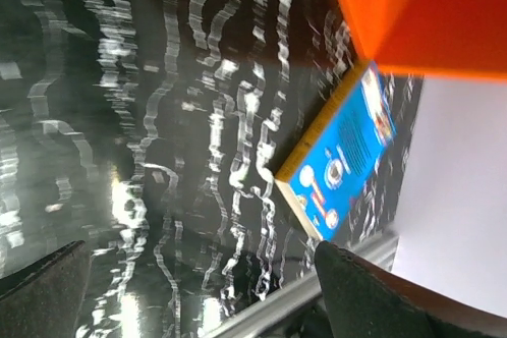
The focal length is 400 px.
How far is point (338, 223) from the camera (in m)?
0.523
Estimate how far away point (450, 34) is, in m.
0.453
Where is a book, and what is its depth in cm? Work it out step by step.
Position in the image: (325, 173)
Endpoints: (297, 216), (382, 81)
Apparent size = sqrt((382 - 297)**2 + (216 - 81)**2) = 160 px
Physical size ~ 21.1 cm
Distance = focal length * physical size / apparent size = 400 * 21.1 / 160 = 52.8 cm
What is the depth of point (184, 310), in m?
0.415
